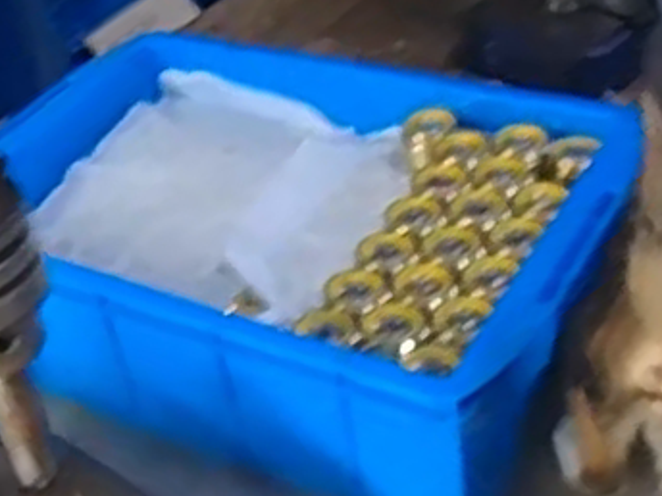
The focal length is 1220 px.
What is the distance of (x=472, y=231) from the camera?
2.031ft

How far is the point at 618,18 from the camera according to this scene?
35.25 inches

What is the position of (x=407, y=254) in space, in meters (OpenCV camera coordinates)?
(0.037, 0.003, 0.612)

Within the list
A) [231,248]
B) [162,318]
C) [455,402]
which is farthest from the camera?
[231,248]

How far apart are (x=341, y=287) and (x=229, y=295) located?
7.4cm

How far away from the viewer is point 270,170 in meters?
0.688

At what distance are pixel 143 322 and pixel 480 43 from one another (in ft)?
1.370

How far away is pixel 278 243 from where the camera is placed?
2.134 feet

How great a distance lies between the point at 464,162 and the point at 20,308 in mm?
324

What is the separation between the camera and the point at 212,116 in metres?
0.772

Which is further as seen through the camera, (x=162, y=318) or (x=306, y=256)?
(x=306, y=256)

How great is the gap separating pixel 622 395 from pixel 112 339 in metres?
0.258

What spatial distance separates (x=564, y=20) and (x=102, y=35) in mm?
986

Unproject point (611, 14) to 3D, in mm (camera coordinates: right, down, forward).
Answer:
(201, -169, 896)

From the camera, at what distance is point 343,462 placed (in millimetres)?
583

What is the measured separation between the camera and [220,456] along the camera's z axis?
2.043 ft

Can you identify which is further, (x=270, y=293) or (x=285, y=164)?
(x=285, y=164)

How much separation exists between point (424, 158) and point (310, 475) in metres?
0.194

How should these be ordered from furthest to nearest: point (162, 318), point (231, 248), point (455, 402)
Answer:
1. point (231, 248)
2. point (162, 318)
3. point (455, 402)

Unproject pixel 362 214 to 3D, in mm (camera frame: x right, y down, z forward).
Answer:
(18, -19, 691)

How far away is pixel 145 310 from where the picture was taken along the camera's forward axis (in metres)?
0.593

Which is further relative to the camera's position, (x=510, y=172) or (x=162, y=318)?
(x=510, y=172)

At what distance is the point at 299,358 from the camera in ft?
1.796
